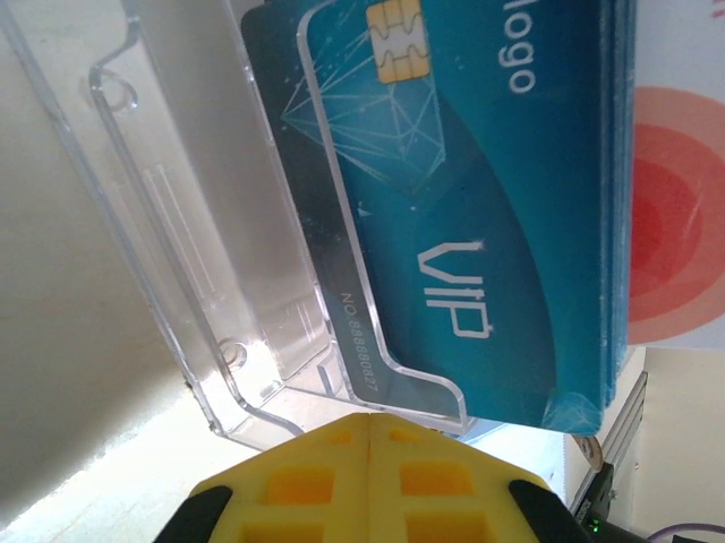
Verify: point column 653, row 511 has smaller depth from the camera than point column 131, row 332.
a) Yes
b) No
b)
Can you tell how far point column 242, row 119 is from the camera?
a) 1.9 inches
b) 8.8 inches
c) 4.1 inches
c)
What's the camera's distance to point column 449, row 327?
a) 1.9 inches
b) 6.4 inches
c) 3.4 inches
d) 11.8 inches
c)
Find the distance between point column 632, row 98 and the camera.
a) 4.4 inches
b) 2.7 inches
b)
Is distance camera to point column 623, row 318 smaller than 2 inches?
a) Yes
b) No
b)
